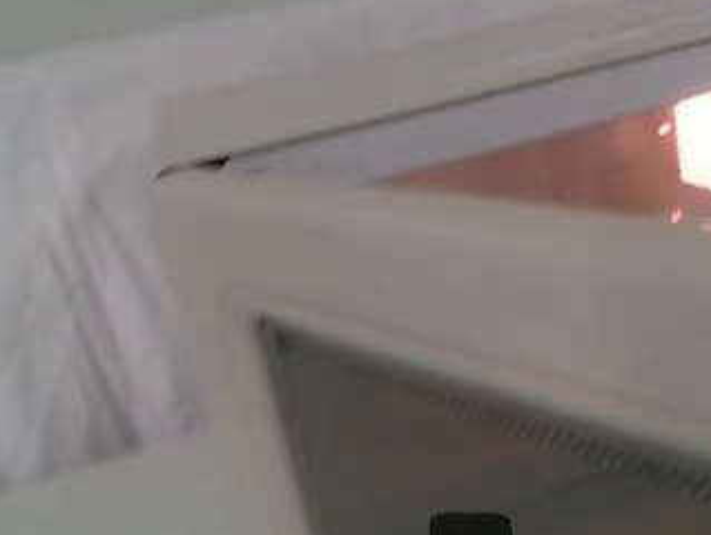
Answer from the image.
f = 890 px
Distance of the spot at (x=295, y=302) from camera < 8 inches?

no

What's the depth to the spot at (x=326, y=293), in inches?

Its depth is about 12.0 inches.

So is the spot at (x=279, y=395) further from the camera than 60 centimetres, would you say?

no

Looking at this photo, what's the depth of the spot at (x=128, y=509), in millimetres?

631 millimetres.

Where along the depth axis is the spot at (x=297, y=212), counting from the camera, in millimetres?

The spot at (x=297, y=212) sits about 306 millimetres away.

